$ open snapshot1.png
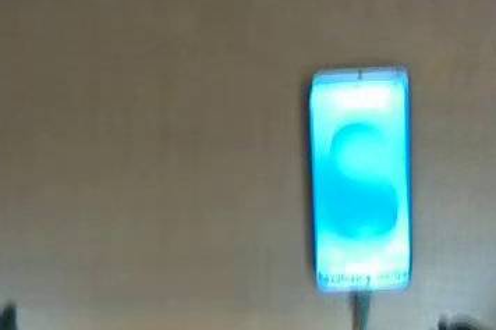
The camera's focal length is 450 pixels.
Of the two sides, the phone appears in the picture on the right.
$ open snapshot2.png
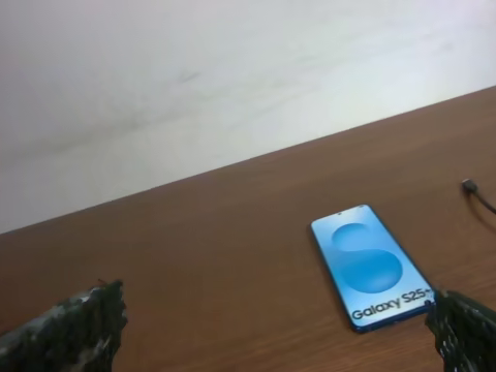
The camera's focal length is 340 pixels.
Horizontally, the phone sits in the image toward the right.
